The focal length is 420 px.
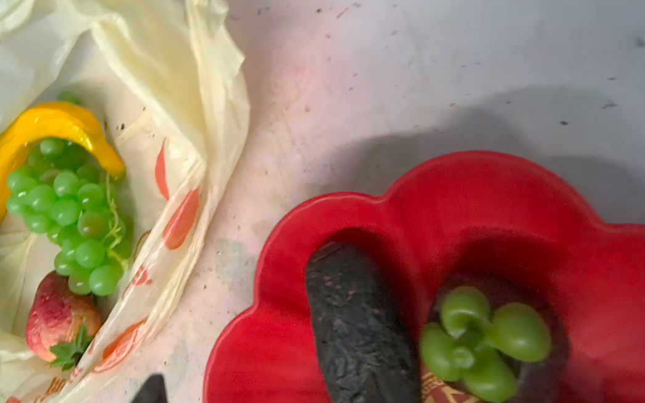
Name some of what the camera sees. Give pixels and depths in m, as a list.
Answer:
- dark avocado (352, 332): 0.208 m
- red strawberry (59, 323): 0.289 m

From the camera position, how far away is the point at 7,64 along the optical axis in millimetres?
276

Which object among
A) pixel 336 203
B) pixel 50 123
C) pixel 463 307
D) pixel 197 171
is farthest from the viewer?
pixel 50 123

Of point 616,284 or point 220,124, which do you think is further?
point 220,124

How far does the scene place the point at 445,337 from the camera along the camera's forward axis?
0.195 metres

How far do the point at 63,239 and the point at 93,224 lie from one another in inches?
1.17

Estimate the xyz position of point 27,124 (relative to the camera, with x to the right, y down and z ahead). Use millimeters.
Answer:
(-250, -60, 312)

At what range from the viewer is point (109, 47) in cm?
20.7

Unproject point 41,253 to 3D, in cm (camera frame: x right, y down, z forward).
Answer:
(-26.4, 4.6, 36.0)

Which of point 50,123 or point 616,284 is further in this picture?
point 50,123

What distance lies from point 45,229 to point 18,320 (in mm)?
123

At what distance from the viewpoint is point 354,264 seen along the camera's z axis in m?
0.215

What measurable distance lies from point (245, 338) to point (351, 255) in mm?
78

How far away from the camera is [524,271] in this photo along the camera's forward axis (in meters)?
0.225

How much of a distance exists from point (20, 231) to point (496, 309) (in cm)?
40.3

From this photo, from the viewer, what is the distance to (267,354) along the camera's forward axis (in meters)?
0.252

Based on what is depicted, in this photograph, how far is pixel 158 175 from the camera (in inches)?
12.63

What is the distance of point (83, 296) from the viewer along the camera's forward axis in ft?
1.017
